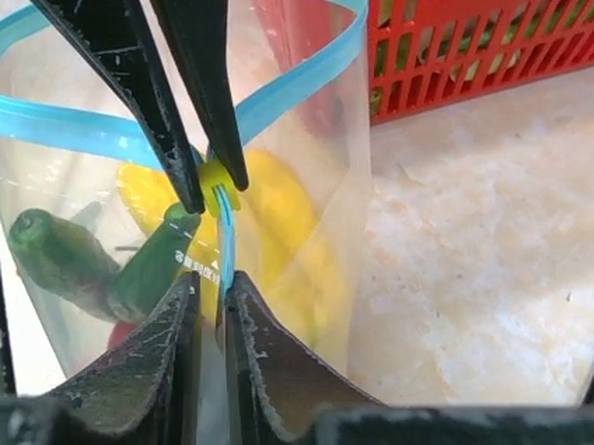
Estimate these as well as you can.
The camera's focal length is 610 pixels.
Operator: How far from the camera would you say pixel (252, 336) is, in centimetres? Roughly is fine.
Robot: approx. 10cm
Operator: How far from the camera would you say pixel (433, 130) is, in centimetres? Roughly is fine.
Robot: approx. 48cm
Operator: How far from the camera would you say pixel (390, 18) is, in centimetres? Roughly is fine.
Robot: approx. 36cm
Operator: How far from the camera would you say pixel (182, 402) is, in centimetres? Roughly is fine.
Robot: approx. 10cm
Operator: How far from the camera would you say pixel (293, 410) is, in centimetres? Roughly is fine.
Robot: approx. 7cm
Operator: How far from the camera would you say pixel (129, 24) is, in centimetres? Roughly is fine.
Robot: approx. 11cm
